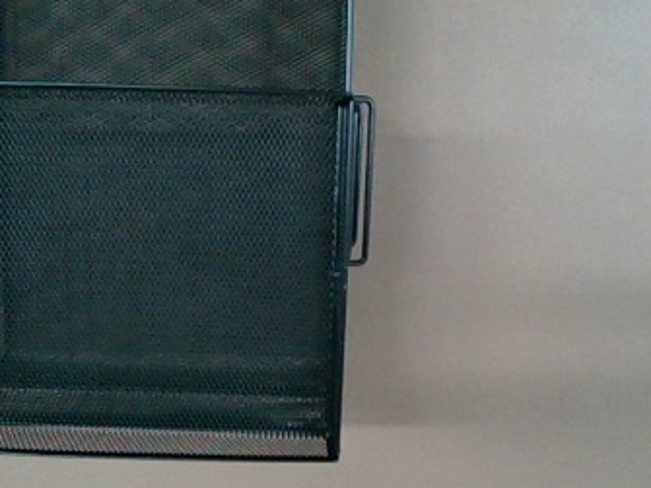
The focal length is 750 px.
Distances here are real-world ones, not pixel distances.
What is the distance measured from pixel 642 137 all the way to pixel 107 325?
0.406m

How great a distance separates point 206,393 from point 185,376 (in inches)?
1.74

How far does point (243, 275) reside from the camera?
0.540 meters

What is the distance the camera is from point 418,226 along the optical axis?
1.789 ft

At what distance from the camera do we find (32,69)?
0.517 m

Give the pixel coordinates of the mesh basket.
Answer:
(121, 158)

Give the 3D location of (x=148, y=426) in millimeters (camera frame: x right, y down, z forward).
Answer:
(-102, 105, 424)

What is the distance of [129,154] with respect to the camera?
527mm

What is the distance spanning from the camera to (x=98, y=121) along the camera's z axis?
523mm

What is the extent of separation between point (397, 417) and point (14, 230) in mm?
313

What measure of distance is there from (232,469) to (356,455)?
0.314 ft

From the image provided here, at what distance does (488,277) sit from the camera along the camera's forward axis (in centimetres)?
55.3

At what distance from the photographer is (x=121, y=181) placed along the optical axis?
0.529m

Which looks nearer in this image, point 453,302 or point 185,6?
point 185,6

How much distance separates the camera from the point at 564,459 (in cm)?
57.7

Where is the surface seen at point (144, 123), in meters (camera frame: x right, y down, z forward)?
(-0.127, -0.084, 0.525)
